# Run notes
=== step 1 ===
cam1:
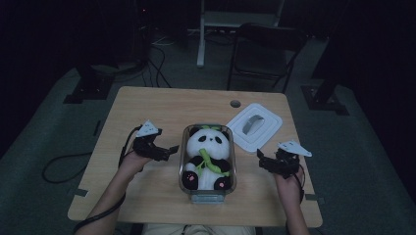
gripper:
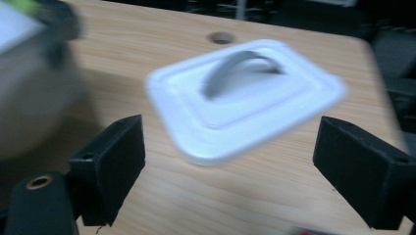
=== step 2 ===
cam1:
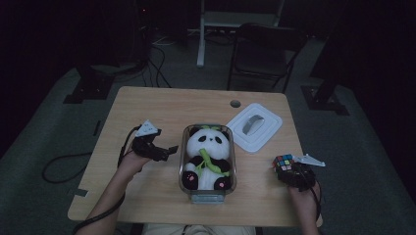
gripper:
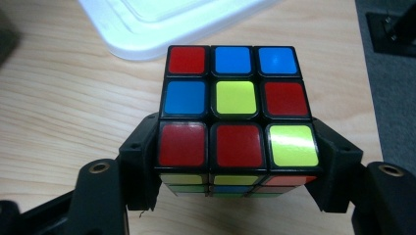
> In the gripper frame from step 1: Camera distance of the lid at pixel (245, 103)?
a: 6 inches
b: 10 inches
b: 10 inches
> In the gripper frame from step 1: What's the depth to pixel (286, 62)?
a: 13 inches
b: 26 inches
a: 13 inches
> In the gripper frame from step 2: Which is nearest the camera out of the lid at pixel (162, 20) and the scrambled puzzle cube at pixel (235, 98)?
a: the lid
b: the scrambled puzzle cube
b: the scrambled puzzle cube
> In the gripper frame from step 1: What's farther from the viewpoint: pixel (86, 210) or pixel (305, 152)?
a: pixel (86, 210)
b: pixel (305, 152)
b: pixel (305, 152)
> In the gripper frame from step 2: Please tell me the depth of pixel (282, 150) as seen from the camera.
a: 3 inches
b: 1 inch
a: 3 inches
